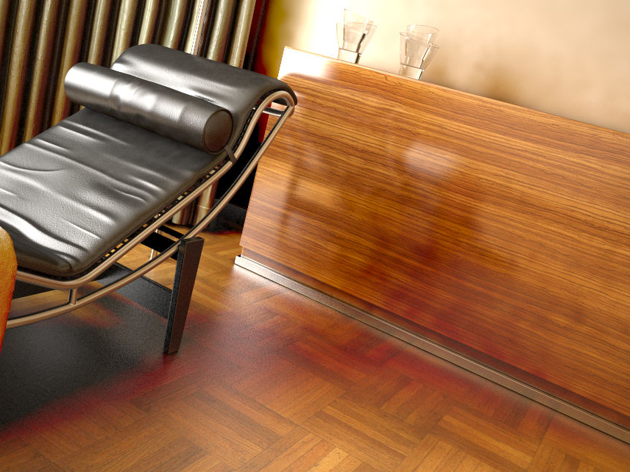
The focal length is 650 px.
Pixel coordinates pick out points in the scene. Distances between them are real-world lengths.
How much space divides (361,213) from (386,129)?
1.03ft

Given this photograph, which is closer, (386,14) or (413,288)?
(413,288)

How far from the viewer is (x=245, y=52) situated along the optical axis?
2.80 metres

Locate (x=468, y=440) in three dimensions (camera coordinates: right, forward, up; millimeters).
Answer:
(419, 1801, -556)

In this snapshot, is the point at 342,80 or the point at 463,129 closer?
the point at 463,129

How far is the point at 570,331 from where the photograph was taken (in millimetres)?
2034

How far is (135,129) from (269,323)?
773 mm

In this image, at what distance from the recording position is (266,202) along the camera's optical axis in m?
2.55

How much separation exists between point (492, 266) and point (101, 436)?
1290 mm

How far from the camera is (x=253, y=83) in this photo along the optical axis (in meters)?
1.87

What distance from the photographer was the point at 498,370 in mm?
2195

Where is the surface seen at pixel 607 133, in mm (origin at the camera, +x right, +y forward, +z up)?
(875, 1905, 306)

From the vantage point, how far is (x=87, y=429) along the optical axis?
4.80 feet

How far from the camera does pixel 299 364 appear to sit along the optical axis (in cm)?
199

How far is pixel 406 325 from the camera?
235 centimetres

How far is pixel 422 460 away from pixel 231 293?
98 centimetres

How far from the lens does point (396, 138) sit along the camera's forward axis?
225cm

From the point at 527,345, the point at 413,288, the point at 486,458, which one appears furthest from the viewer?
the point at 413,288

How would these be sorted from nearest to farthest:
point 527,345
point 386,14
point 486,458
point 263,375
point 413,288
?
point 486,458, point 263,375, point 527,345, point 413,288, point 386,14

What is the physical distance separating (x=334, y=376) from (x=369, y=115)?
0.92m

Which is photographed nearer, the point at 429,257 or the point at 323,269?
the point at 429,257

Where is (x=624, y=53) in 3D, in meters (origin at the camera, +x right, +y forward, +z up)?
(1.10, 2.24, 0.65)

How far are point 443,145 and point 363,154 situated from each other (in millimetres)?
302
